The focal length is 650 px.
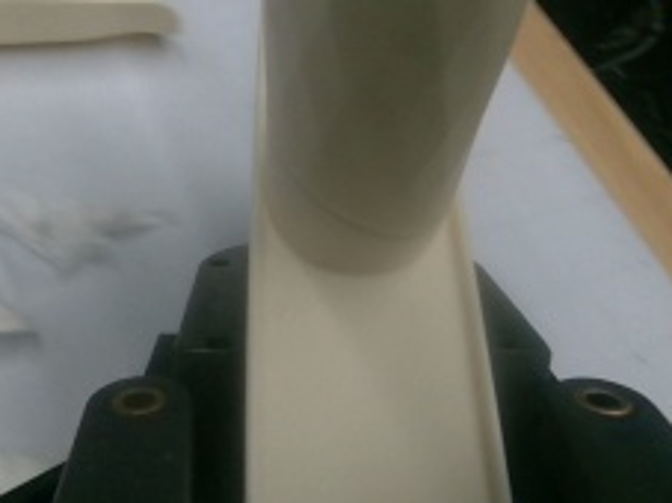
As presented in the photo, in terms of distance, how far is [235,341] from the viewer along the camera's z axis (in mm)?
84

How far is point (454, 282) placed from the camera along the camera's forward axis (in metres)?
0.089

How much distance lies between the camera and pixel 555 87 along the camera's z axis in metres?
0.336

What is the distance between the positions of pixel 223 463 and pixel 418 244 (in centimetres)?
3.9

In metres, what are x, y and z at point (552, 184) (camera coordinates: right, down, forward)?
(0.084, -0.026, 0.260)

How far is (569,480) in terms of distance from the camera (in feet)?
0.215

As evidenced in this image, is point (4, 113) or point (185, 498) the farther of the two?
point (4, 113)

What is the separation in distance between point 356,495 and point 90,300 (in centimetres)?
9.9

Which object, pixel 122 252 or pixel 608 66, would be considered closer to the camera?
pixel 122 252

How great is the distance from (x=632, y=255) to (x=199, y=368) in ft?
0.729

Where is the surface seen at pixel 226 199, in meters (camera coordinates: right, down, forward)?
(-0.031, -0.015, 0.182)

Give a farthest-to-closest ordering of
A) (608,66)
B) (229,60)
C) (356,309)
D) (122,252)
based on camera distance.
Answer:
(608,66) > (229,60) > (122,252) > (356,309)

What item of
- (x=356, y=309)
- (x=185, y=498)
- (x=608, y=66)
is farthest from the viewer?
(x=608, y=66)

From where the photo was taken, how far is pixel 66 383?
0.134 m

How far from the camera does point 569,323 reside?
0.721 ft

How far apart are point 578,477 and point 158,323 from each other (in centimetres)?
11.0

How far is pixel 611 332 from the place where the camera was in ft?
0.746

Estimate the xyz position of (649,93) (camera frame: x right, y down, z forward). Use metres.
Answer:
(0.786, -0.397, 1.707)

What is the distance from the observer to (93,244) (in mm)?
155

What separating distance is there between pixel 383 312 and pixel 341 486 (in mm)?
24

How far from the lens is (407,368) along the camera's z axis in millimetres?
79

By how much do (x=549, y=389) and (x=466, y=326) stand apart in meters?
0.013

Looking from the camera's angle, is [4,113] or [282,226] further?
[4,113]
